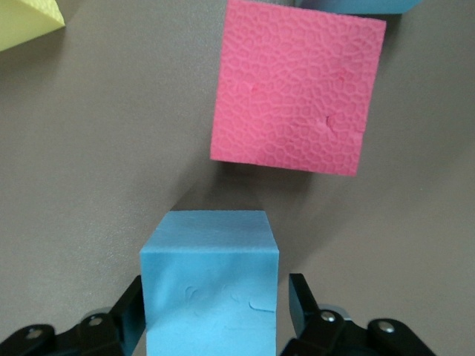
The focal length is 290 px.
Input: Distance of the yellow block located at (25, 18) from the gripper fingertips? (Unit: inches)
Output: 6.6 in
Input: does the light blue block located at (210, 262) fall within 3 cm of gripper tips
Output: no
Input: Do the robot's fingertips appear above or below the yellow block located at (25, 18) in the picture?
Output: below
